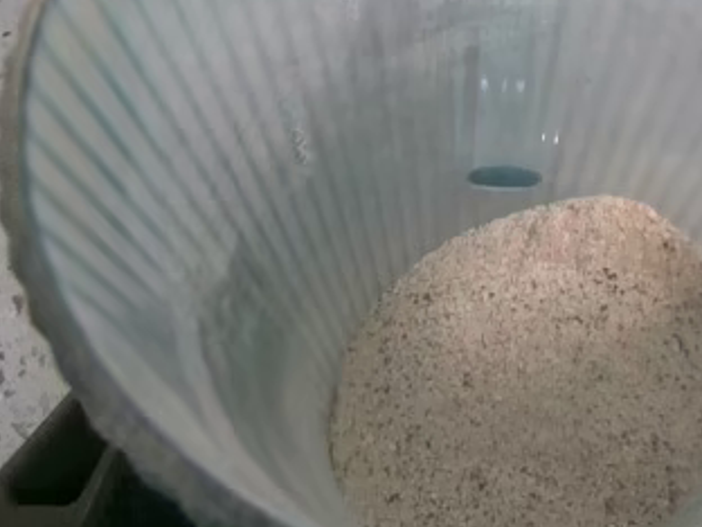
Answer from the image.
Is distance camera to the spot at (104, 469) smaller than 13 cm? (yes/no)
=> yes
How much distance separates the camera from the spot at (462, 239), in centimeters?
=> ~15.3 cm
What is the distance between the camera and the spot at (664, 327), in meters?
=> ~0.138 m
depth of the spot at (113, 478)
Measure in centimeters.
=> ~8.1 cm
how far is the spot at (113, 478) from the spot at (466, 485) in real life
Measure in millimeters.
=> ~75 mm
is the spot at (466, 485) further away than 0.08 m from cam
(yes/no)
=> yes
